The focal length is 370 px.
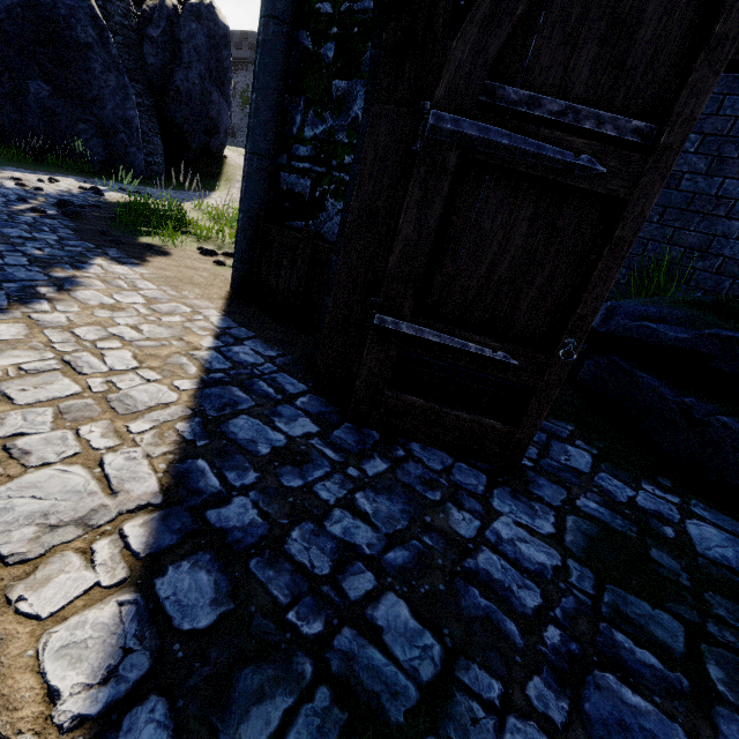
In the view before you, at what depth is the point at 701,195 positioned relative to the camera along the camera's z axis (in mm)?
4145

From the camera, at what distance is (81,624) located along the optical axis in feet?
4.24

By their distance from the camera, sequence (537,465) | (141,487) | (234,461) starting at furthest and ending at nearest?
(537,465) > (234,461) > (141,487)

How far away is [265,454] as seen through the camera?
92.0 inches

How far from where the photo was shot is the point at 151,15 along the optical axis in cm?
1772

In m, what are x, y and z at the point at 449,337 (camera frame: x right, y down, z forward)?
(0.54, -0.21, 2.48)

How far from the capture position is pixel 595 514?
2.52 meters

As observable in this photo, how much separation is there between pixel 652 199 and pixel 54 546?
3.34m

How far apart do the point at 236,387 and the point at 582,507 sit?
2.71 meters

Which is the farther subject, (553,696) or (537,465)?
(537,465)

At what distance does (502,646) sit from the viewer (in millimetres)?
1605

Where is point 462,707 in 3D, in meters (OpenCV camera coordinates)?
(0.34, 1.24, 1.36)

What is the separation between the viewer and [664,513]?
2.64 m

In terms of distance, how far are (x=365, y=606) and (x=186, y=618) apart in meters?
0.71

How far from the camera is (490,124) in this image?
2.04 m

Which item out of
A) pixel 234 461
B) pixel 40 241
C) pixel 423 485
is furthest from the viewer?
pixel 40 241

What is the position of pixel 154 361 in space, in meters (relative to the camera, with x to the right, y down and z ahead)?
(-1.75, -0.06, 3.01)

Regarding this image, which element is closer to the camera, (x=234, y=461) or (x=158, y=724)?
(x=158, y=724)

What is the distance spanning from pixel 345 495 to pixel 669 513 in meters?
2.36

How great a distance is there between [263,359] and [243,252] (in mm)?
2195

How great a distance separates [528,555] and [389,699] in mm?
1161

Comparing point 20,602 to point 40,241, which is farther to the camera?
point 40,241

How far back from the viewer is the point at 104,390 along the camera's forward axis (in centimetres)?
250
